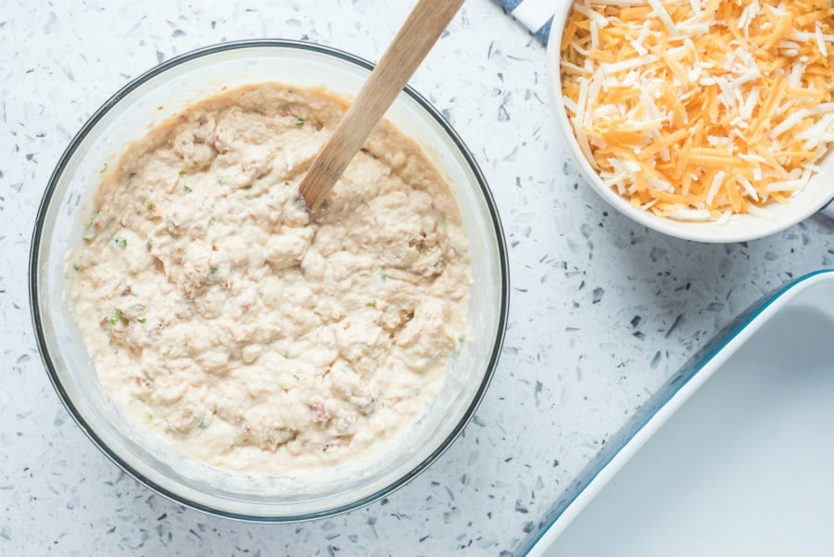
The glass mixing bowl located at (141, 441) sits 61.5 cm from the camera.
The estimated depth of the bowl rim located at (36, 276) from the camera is 59.0 cm.
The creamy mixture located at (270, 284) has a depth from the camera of 61.4 cm.
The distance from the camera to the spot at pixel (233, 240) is 60.9 cm.
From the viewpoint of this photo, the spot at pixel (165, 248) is 61.2 cm away.
